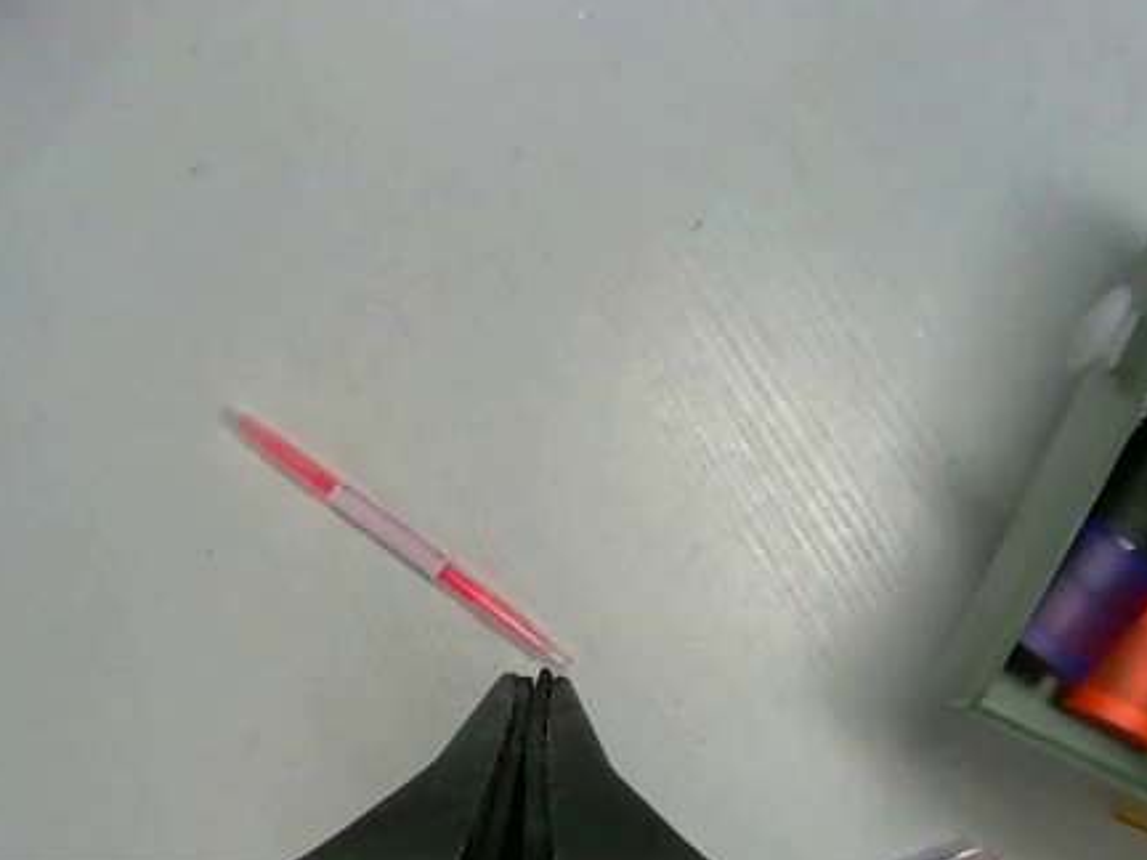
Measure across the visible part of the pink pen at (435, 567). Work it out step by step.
Actual span ≈ 15.5 cm
Edges: (223, 410), (565, 663)
Apparent span = √((565 − 223)² + (663 − 410)²) = 425 px
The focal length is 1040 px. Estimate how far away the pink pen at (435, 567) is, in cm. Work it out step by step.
Distance from the camera = focal length × actual span / apparent span = 1040 × 15.5 / 425 = 37.9 cm
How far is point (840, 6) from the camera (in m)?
0.36
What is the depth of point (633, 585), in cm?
35.1
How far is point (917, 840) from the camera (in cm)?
33.2
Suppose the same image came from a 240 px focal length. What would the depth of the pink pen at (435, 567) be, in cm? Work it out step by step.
Distance from the camera = focal length × actual span / apparent span = 240 × 15.5 / 425 = 8.8 cm
